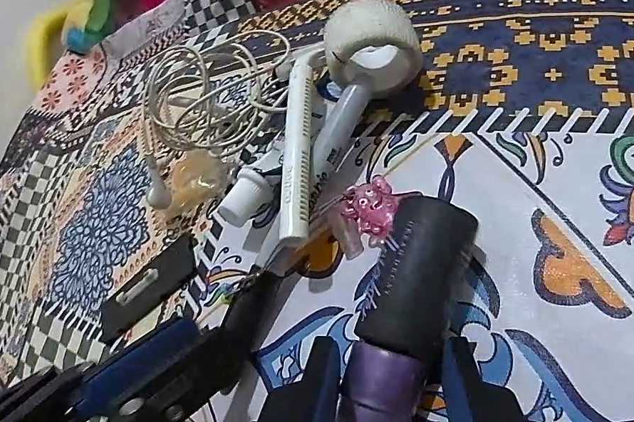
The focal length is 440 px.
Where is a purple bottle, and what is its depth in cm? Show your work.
Location: (423, 259)
Endpoints: (355, 343), (431, 366)
Size in the image = √((431 - 355)² + (366 - 343)²) = 79 px
True size ≈ 2.2 cm
Distance = focal length · true size / size in the image = 440 · 2.2 / 79 = 12.3 cm
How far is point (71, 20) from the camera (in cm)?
55.4
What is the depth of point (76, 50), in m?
0.561
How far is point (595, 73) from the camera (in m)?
0.147
